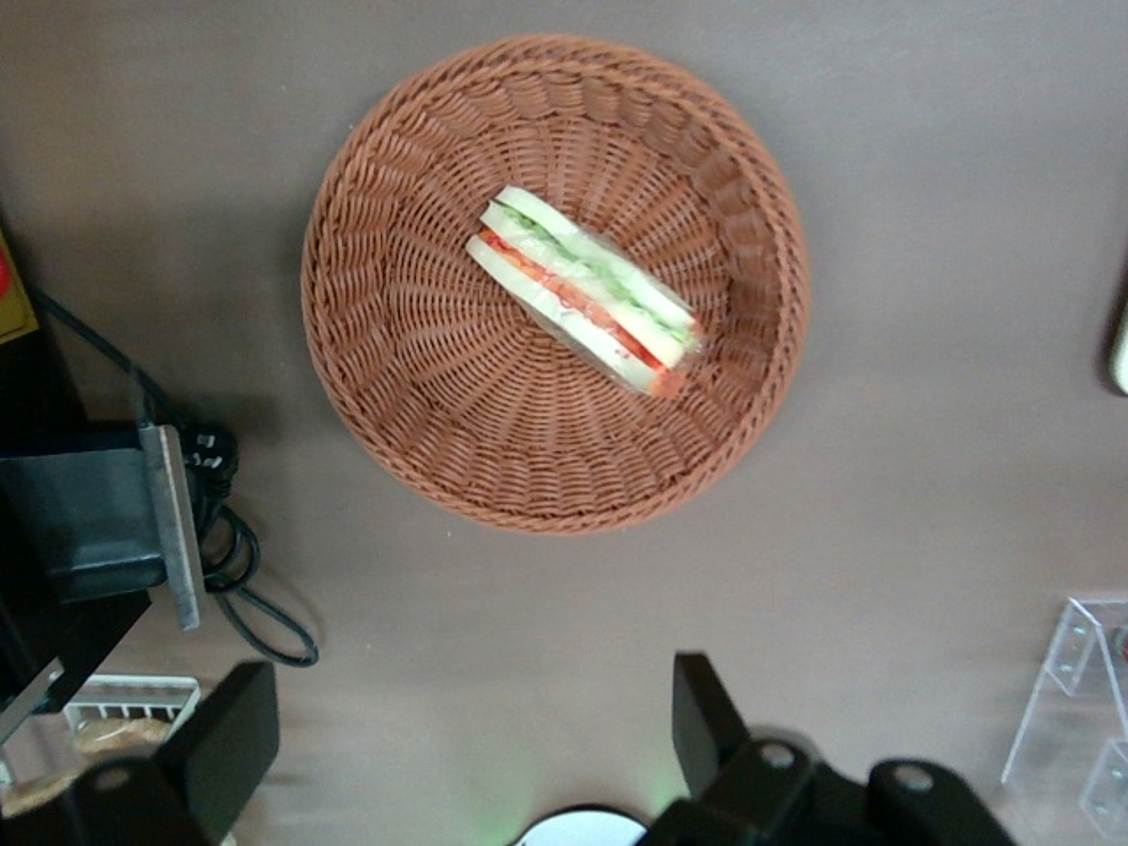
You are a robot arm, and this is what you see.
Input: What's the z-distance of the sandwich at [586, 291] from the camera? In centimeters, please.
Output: 35.0 cm
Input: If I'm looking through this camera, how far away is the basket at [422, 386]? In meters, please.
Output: 0.461 m
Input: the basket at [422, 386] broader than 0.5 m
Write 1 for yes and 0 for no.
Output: 0
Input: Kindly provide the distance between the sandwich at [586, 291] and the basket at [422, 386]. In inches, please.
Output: 6.3 in
